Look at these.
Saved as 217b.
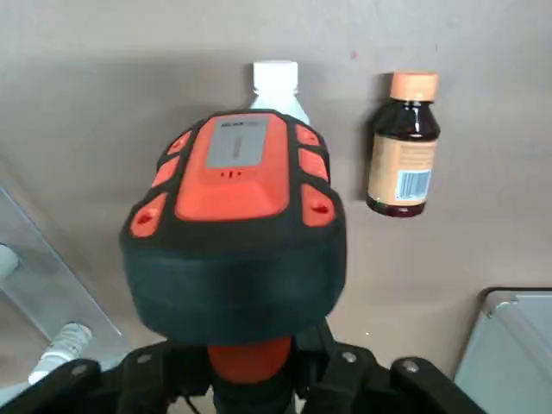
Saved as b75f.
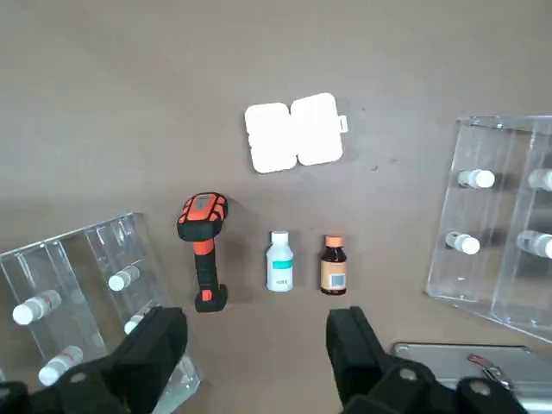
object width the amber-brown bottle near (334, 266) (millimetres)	45
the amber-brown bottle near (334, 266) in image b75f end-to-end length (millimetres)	99
